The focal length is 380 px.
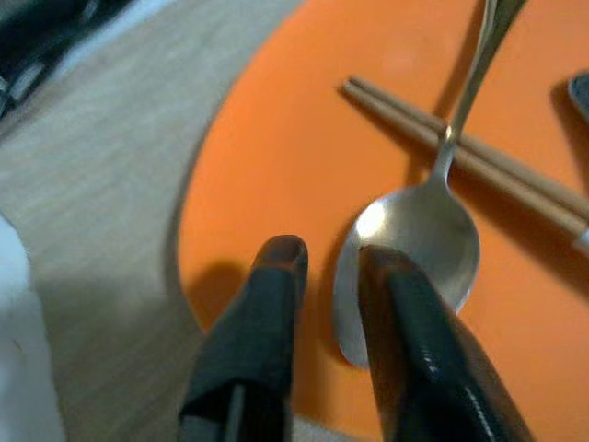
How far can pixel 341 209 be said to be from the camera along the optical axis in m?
0.142

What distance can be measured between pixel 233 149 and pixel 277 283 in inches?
4.30

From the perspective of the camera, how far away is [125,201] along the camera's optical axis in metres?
0.178

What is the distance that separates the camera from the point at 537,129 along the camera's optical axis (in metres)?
0.141

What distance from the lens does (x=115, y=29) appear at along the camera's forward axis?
0.876 feet

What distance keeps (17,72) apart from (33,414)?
23.3 cm

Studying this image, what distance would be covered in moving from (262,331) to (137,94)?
0.658ft

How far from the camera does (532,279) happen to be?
4.57 inches

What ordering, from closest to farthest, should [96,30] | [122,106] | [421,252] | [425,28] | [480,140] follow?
[421,252] → [480,140] → [425,28] → [122,106] → [96,30]

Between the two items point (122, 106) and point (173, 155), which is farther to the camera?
point (122, 106)

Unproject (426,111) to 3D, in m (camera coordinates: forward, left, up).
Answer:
(0.157, -0.054, 0.047)

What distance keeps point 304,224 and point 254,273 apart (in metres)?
0.068

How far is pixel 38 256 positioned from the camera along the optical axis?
177mm

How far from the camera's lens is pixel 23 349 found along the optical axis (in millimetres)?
157

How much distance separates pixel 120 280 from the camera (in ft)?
0.516

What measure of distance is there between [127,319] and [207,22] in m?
0.189

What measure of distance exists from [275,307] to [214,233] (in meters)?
0.087

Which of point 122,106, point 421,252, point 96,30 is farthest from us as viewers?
point 96,30

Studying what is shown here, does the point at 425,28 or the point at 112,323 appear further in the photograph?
the point at 425,28

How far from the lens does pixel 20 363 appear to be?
0.506 feet

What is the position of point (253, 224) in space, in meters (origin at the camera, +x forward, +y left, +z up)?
(0.148, 0.018, -0.001)

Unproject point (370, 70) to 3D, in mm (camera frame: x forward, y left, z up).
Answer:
(175, -33, 72)

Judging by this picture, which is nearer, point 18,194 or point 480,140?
point 480,140
